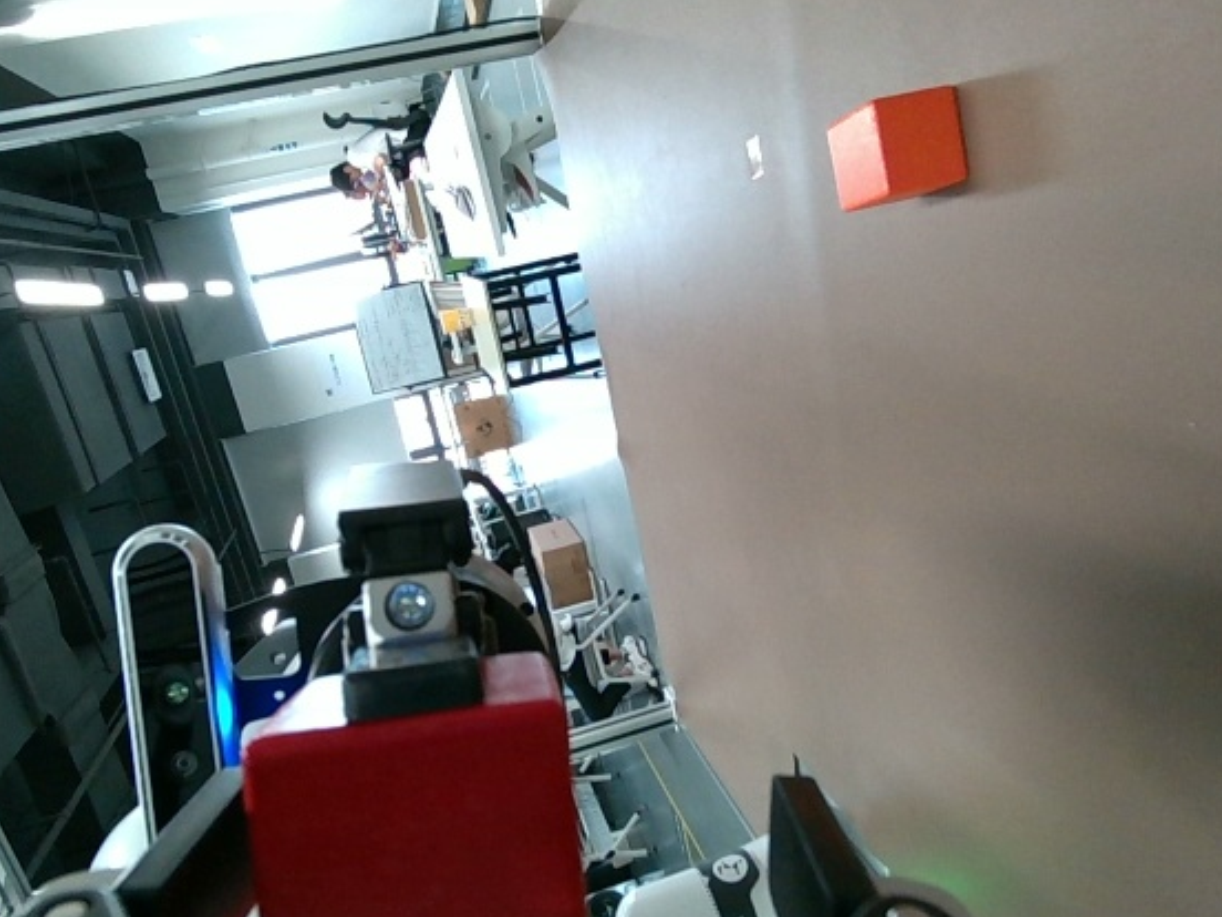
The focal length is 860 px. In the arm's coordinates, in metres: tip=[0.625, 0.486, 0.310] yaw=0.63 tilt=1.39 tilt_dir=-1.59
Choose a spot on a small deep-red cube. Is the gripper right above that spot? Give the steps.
Small deep-red cube: pixel (419, 847)
Spot straight below the gripper: right of the picture
Offset right in the picture ~ 0.009 m, after correcting for the viewing angle (in raw pixels, the point is left of the landing spot)
Offset up in the picture ~ 0.029 m
Picture right, in the arm's axes = (cos(yaw), sin(yaw)) = (cos(0.63), sin(0.63)) = (0.808, 0.589)
Picture up, in the arm's axes = (-sin(yaw), cos(yaw)) = (-0.589, 0.808)
Move = offset right * picture right + offset up * picture up = 0.009 * (0.808, 0.589) + 0.029 * (-0.589, 0.808) = (-0.010, 0.029) m
New position = tip + move = (0.625, 0.486) + (-0.010, 0.029) = (0.615, 0.515) m
Length of the move = sqrt((-0.010)**2 + 0.029**2) = 0.031 m
Lined up (within 0.02 m)? 0.031 >= 0.02, so no
